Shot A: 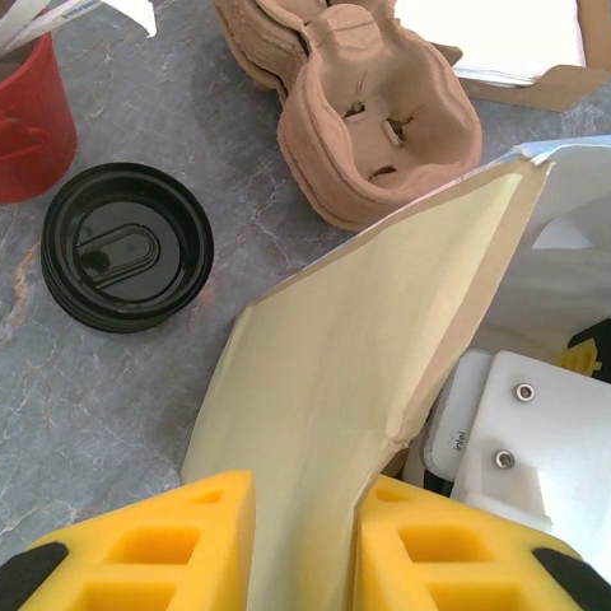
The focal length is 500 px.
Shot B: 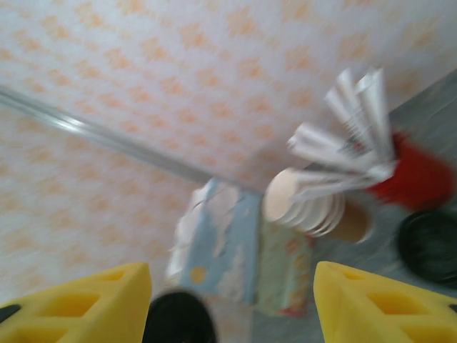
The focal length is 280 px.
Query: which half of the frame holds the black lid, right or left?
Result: right
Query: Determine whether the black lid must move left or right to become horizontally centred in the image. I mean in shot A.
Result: right
